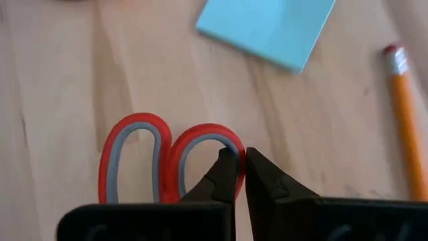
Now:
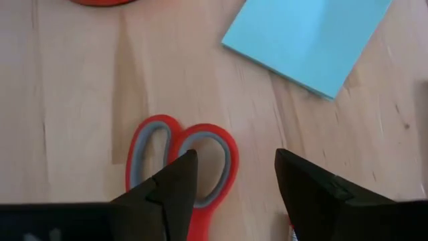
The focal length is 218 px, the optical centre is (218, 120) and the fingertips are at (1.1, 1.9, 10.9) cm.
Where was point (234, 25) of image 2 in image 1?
[206, 11]
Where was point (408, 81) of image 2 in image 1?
[366, 51]
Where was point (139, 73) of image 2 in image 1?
[119, 67]
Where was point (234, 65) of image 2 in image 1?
[209, 49]
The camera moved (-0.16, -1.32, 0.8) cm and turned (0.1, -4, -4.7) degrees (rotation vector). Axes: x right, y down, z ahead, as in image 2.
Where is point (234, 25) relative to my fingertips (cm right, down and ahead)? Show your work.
Same point in image 1: (206, 11)
Lens distortion: small
Corrected for the turn = (206, 11) rotated by (-0.1, 4, 4.7) degrees = (230, 11)
Parallax in y = 11 - 25 = -14 px
Pixels from centre = 11 - 120 = -109 px
Depth = (focal length * move down - pixels from centre * move ahead) / parallax = (218 * (-1.32) - (-109) * 0.8) / (-14) = (-287.76 - (-87.2)) / (-14) = -200.56 / (-14) = 14.3 cm
Right of the camera = (x - centre x) * depth / focal length = (234 - 218) * 14.3 / 218 = 1.0 cm
Down from the camera = (y - centre y) * depth / focal length = (25 - 120) * 14.3 / 218 = -6.2 cm
From the fingertips = (right, down, depth) - fingertips = (1.0, -6.2, 14.3) - (1.1, 1.9, 10.9) = (-0.1, -8.1, 3.4) cm
Between the fingers? no
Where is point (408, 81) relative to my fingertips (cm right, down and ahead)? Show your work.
Same point in image 1: (366, 51)
Lens distortion: small
Corrected for the turn = (366, 51) rotated by (-0.1, 4, 4.7) degrees = (395, 61)
Parallax in y = 61 - 81 = -20 px
Pixels from centre = 61 - 120 = -59 px
Depth = (focal length * move down - pixels from centre * move ahead) / parallax = (218 * (-1.32) - (-59) * 0.8) / (-20) = (-287.76 - (-47.2)) / (-20) = -240.56 / (-20) = 12.0 cm
Right of the camera: about 10.6 cm
Down from the camera: about -2.2 cm
From the fingertips = (right, down, depth) - fingertips = (10.6, -2.2, 12.0) - (1.1, 1.9, 10.9) = (9.5, -4.1, 1.1) cm
Between the fingers? no
